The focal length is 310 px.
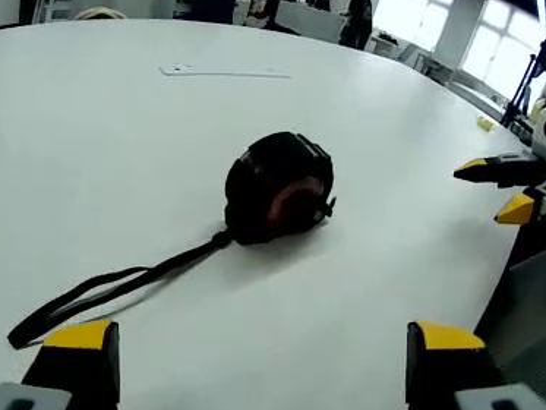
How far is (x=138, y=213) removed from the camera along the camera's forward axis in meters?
0.242

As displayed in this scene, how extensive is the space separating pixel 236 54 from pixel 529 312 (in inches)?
30.67

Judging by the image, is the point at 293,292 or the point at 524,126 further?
the point at 524,126

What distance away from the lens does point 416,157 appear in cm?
50.9

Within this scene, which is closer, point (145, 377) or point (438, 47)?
point (145, 377)

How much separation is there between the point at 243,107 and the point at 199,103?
6.9cm

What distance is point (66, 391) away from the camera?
5.8cm

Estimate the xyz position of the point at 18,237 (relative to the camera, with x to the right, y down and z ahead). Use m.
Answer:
(-0.199, 0.029, 0.180)

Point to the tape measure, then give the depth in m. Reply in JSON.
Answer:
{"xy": [278, 185], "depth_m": 0.213}

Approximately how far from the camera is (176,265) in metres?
0.212

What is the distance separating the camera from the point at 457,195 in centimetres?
44.5

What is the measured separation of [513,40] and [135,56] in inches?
241.79

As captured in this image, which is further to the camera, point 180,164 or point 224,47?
point 224,47

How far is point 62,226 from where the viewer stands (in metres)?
0.205

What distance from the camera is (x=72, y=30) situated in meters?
0.629

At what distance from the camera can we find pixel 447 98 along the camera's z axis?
1298mm

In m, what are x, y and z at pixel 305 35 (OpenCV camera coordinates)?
(0.223, -1.181, 1.926)

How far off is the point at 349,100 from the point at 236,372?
0.623 meters
